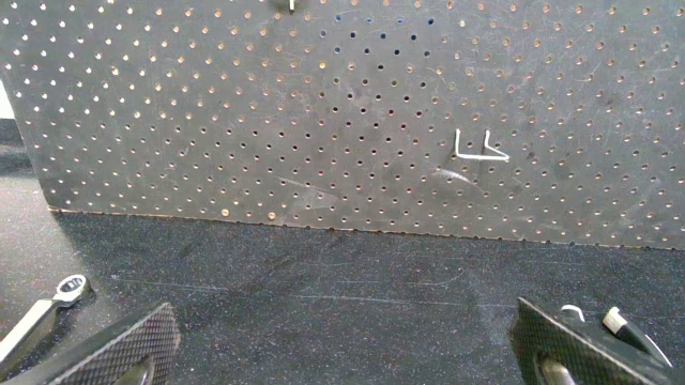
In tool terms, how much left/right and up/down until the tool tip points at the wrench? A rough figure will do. 228 mm to the left / 127 mm down
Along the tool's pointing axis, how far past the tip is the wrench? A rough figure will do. 95 mm
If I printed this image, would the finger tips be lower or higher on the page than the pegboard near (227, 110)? Lower
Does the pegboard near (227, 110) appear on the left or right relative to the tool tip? Left
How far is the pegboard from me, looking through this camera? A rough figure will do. 334 mm
